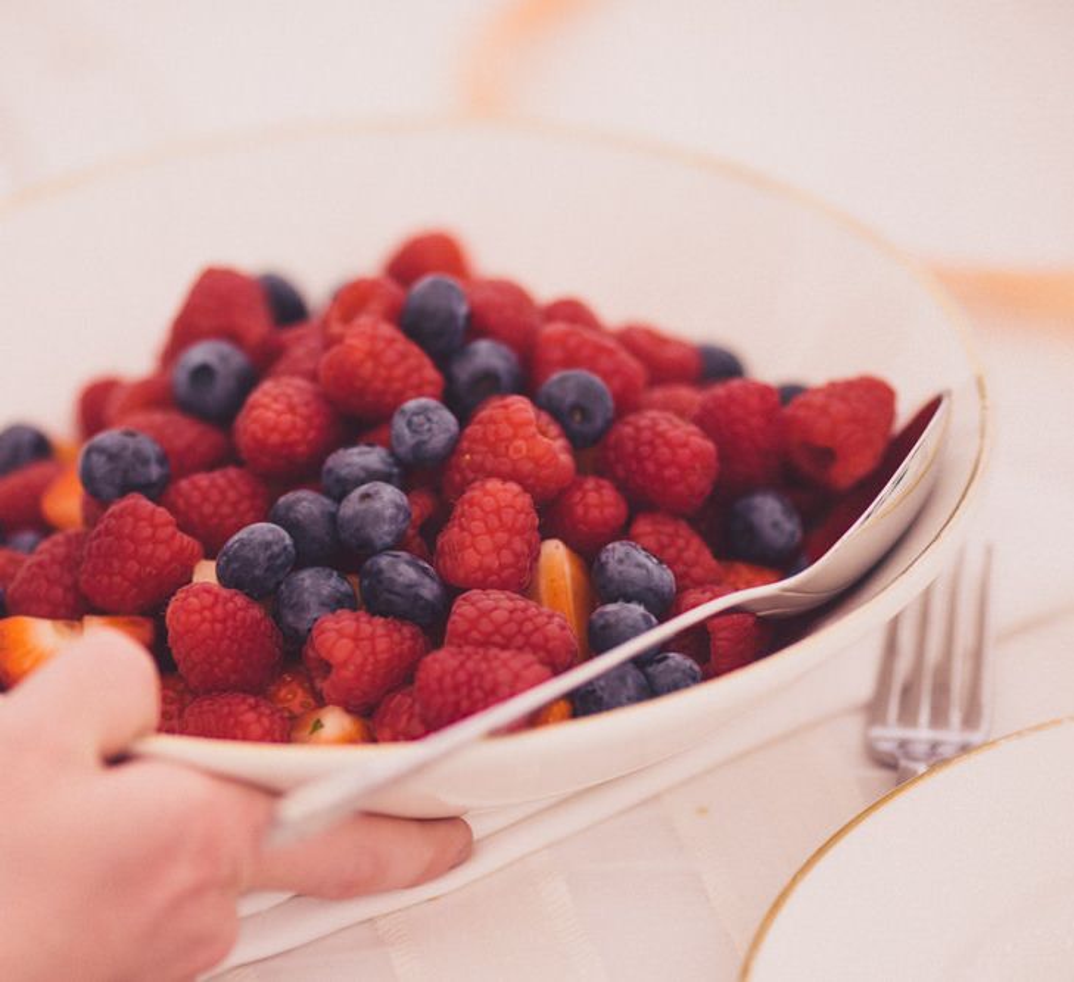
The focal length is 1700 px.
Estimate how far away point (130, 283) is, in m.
0.52
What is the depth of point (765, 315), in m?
0.49
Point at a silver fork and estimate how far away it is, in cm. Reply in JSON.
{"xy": [934, 675], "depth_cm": 39.2}
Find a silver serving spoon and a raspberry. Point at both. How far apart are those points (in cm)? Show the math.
Silver serving spoon: pixel (757, 598), depth: about 36.6 cm
Raspberry: pixel (472, 680), depth: about 33.4 cm
Difference across the image: about 6.2 cm
Depth difference = 36.6 - 33.4 = 3.2 cm
Distance = sqrt(difference across the image^2 + depth difference^2) = sqrt(6.2^2 + 3.2^2) = 7.0 cm
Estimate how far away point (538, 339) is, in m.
0.43
